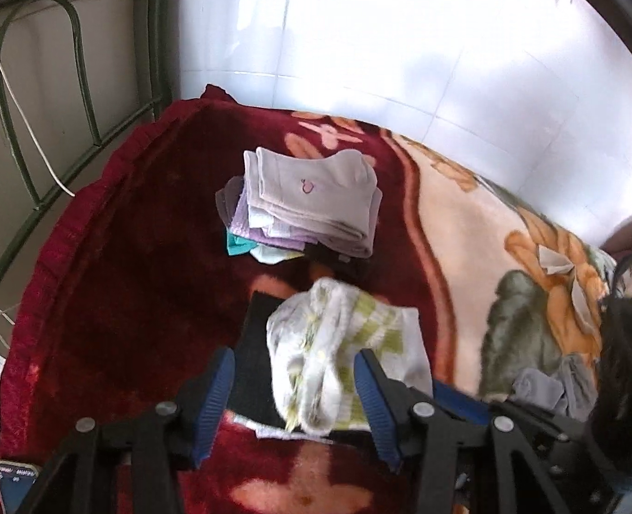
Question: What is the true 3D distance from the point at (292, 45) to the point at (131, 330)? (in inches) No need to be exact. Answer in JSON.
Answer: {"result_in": 21}

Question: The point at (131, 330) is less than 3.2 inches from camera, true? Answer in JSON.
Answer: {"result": false}

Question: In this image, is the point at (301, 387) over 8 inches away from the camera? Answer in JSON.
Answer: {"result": false}

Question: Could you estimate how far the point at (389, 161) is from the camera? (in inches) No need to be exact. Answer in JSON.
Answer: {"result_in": 17}

